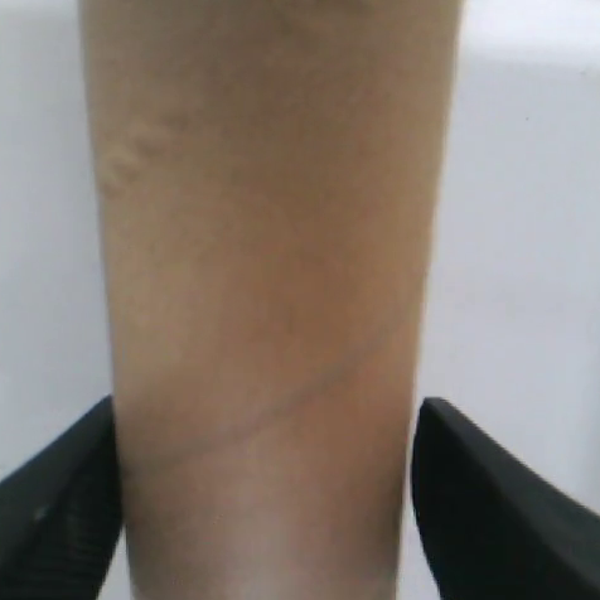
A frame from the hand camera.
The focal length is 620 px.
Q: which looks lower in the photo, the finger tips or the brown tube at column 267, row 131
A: the finger tips
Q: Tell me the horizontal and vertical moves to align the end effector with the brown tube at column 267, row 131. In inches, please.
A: 0.1 to the left; 2.4 up
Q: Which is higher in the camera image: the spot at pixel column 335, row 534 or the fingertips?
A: the fingertips
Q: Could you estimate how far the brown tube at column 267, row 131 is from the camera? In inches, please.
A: 3.2
